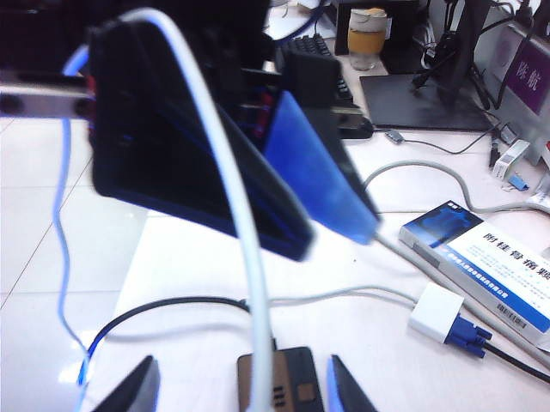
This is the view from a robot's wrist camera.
Which side should I shove the white adapter from, left or right, so it slides out of the frame across the closer side edge?
Options: right | left
Answer: left
Which side should I shove the white adapter from, right or left, so it slides out of the frame across the more distant side edge?
Options: left | right
Answer: right
Which way should the camera turn, left or right, for the book to still be visible after whatever is at the centre of the current view has left the frame?
Options: left | right
Answer: right
